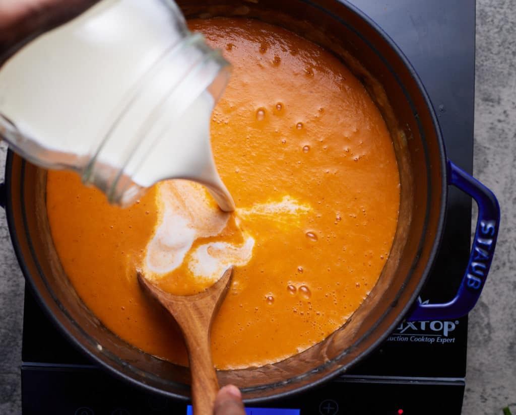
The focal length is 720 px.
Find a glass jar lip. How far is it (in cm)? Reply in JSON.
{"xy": [177, 93], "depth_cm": 33.4}
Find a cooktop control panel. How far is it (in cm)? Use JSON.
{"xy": [313, 402], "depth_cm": 47.7}
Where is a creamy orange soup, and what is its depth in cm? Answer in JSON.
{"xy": [276, 222], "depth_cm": 45.4}
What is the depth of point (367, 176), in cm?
46.3
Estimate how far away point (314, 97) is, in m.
0.463
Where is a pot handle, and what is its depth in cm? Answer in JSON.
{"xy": [476, 254], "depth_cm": 41.9}
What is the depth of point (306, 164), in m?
0.457
